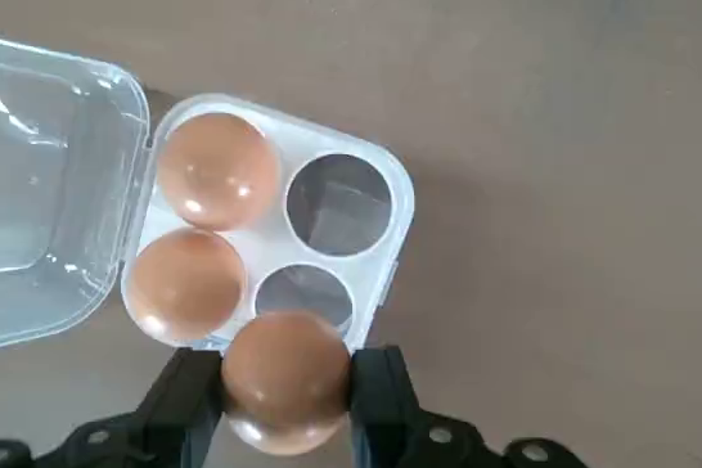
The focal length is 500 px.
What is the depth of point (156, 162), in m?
0.192
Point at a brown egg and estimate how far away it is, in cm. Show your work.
Location: (217, 172)
Opposite edges: (175, 130), (260, 215)
Span in the image = sqrt((260 - 175)^2 + (215 - 130)^2) = 120 px
Actual span: about 4.2 cm
Depth = focal length * actual span / span in the image = 500 * 4.2 / 120 = 17.5 cm
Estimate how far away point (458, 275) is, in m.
0.228
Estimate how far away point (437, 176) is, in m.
0.219
